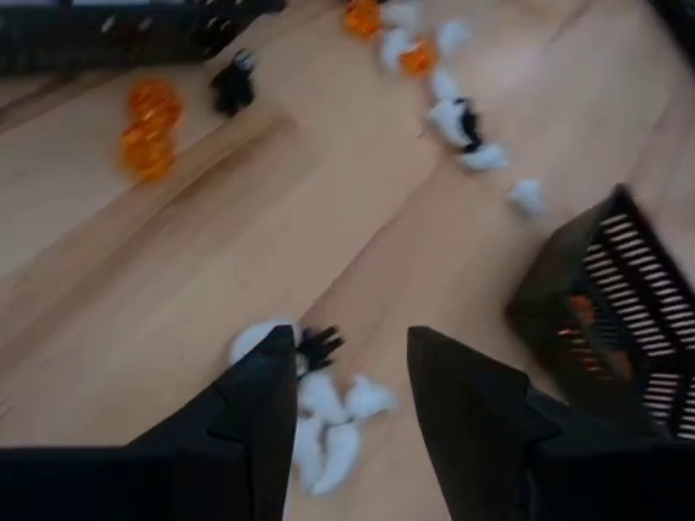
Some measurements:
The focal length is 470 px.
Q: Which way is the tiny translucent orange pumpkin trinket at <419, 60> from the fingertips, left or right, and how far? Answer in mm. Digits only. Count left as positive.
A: -53
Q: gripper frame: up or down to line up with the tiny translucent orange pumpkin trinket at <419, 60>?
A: up
